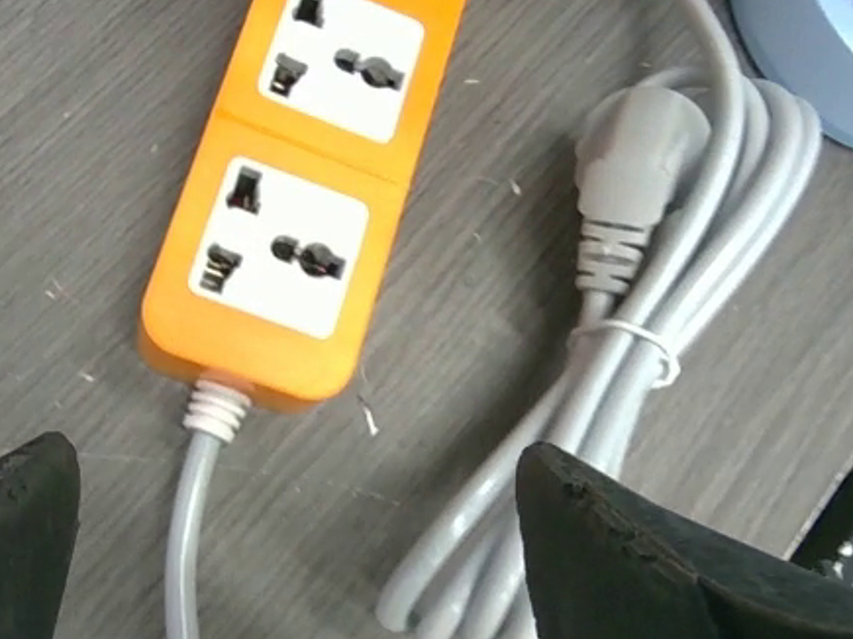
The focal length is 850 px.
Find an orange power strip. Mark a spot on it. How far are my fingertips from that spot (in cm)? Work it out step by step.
Where the fingertips would meet: at (295, 458), depth ≈ 14.9 cm
Orange power strip: at (259, 296), depth ≈ 18.6 cm
Forward = object depth − fingertip depth = 18.6 − 14.9 = 3.7 cm
Right of the fingertips ≈ -0.8 cm
Down from the fingertips ≈ -3.1 cm
Straight-line distance = √(forward² + right² + down²) = √(3.7² + (-0.8)² + (-3.1)²) = 4.9 cm
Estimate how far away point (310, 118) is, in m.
0.195
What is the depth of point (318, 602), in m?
0.210
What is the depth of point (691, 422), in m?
0.237
